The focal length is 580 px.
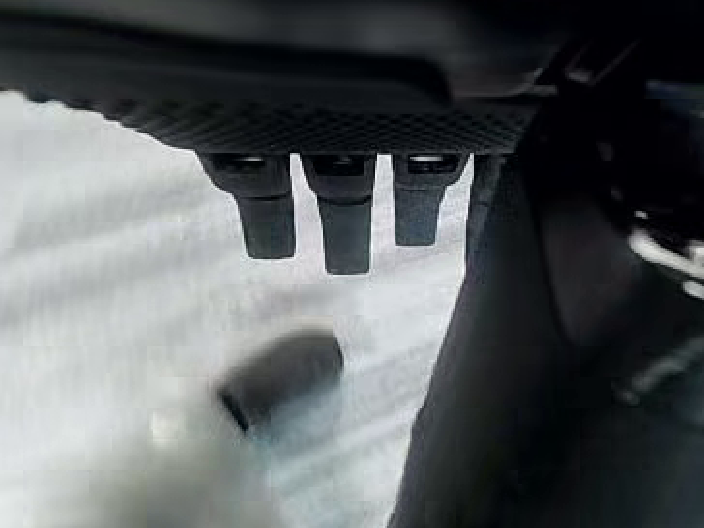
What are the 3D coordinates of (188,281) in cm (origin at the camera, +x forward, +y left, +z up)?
(57.0, 14.9, -1.5)

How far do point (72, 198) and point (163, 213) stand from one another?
0.263ft

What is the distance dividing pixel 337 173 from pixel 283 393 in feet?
1.543

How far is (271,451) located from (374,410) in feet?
0.325

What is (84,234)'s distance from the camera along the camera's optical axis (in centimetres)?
56.9

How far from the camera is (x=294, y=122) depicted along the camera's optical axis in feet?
0.259

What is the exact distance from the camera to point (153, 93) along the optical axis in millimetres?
70

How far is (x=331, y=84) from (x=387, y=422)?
54.1 cm

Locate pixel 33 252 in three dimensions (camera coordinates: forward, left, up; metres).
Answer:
(0.566, 0.282, 0.013)

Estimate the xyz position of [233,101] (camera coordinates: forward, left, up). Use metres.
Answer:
(0.072, 0.014, 0.020)

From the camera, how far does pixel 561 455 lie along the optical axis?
0.062 metres

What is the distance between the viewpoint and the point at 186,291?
569 millimetres

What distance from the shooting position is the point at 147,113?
7.7cm

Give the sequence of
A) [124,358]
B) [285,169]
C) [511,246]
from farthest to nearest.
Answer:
[124,358] > [285,169] > [511,246]

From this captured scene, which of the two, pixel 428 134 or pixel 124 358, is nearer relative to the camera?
pixel 428 134

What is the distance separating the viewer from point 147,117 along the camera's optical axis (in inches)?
3.13

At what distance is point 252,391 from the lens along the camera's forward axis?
22.35 inches

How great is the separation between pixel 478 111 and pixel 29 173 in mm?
590

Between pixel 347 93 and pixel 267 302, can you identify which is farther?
pixel 267 302

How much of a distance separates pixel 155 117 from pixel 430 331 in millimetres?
526

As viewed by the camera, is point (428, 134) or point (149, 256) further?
point (149, 256)

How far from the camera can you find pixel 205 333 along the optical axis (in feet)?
1.864

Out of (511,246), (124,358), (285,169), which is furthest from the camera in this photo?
(124,358)
